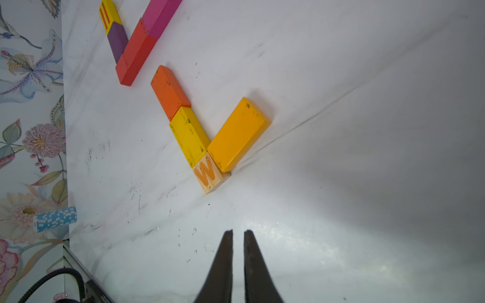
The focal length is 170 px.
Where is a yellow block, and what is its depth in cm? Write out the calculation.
Location: (248, 122)
Edges: (214, 161), (258, 108)
Size in pixels = √((258 - 214)² + (161 - 108)²) = 69 px
Real size ≈ 6.1 cm
Depth = focal length · real size / size in pixels = 170 · 6.1 / 69 = 15.0 cm
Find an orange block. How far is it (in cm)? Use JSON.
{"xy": [169, 92], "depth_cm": 19.1}
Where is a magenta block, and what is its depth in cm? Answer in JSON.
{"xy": [152, 16], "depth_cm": 20.4}
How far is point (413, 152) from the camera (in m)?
0.099
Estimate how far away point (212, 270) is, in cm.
6.8
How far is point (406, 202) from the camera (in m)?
0.101
